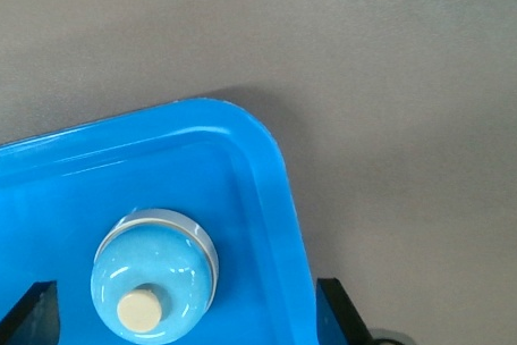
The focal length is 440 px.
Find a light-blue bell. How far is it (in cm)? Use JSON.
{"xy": [153, 271], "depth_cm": 19.7}
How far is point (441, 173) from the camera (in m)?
0.21
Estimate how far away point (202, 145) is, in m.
0.22
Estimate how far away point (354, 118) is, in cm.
21.3
